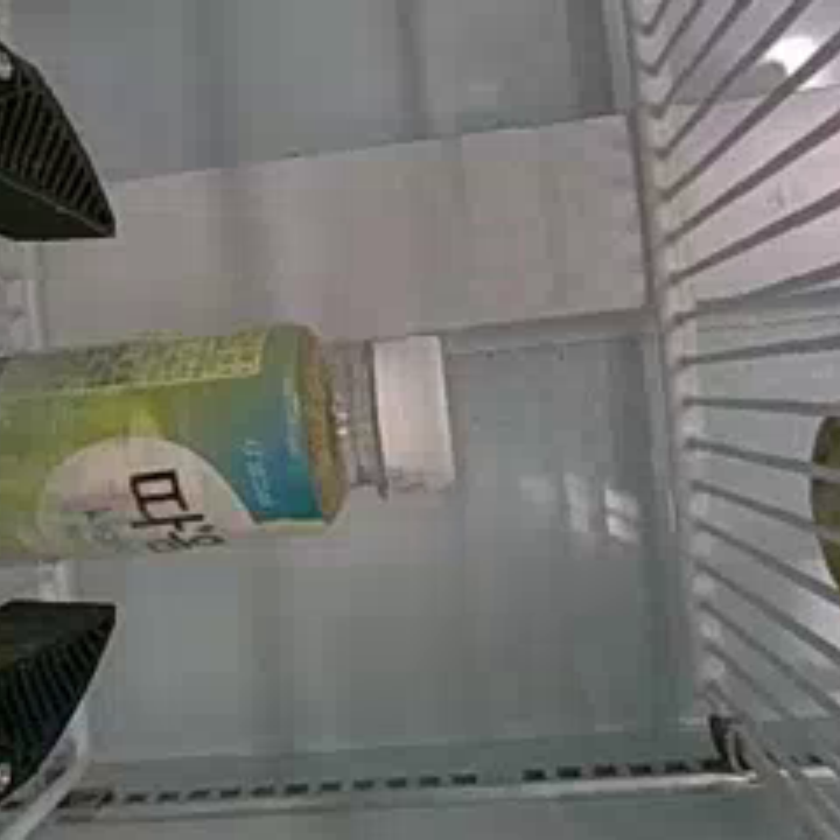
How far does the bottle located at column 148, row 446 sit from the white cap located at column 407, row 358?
2.5 inches
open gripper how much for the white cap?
0.7 inches
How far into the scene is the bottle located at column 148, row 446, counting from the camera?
6.9 inches
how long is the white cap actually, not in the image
1.4 inches
